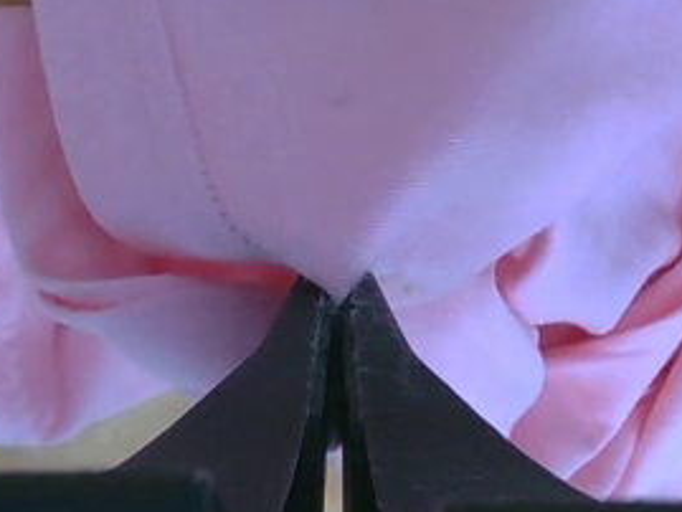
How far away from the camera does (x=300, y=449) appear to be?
8.4cm

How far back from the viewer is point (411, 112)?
16.7 centimetres

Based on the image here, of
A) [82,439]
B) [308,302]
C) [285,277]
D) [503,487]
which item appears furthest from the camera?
[82,439]

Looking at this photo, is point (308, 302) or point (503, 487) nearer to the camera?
point (503, 487)

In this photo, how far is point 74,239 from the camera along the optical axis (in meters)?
0.180

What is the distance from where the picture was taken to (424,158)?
0.164 meters

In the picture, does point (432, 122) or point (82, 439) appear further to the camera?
point (82, 439)

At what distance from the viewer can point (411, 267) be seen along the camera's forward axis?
16.4cm

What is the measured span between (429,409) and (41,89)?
0.123 m

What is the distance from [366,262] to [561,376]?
5.06 inches

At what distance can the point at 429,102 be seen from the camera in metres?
0.169

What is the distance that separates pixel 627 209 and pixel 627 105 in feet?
0.173

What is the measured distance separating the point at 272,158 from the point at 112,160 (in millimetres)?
30

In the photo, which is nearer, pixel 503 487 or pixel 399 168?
pixel 503 487

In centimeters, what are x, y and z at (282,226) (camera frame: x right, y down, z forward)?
(-0.9, -0.5, 15.4)

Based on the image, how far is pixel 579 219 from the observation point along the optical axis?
0.765ft

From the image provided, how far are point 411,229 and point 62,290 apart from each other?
6.2cm

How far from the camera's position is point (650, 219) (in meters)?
0.249

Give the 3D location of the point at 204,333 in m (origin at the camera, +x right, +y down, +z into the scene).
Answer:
(-0.021, 0.012, 0.156)

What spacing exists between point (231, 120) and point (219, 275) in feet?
0.088

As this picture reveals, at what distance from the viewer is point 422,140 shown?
0.165 meters

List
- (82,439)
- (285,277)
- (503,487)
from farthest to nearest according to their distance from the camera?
(82,439) → (285,277) → (503,487)

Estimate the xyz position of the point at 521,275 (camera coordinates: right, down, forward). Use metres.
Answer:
(0.042, 0.004, 0.230)
